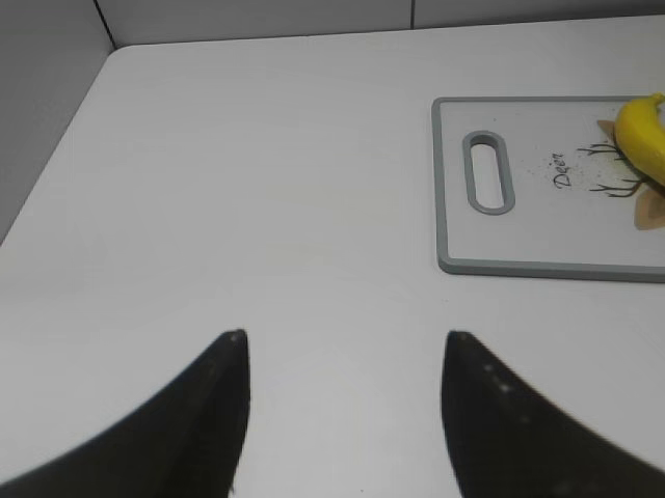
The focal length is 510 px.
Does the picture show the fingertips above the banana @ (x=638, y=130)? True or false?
False

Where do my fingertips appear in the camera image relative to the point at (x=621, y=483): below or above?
Above

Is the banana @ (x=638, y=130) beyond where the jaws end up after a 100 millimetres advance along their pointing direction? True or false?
True

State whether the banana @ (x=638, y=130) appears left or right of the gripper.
right

